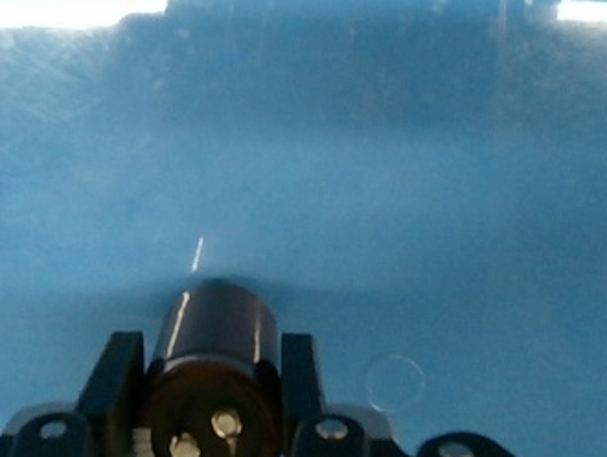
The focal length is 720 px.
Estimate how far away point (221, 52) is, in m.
0.18
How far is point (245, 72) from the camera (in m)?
0.18
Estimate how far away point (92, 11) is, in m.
0.18
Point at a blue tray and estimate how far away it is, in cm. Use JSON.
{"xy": [10, 76], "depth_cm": 18.1}
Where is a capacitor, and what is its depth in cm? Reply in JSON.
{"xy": [208, 417], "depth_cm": 13.6}
